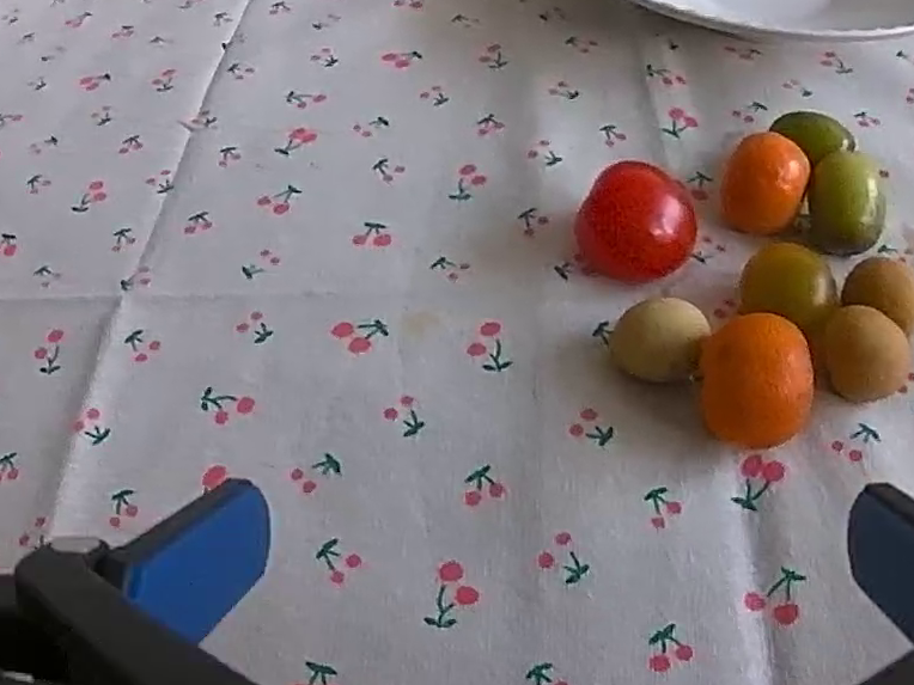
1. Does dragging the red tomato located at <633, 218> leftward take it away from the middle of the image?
No
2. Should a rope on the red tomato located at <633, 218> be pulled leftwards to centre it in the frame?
Yes
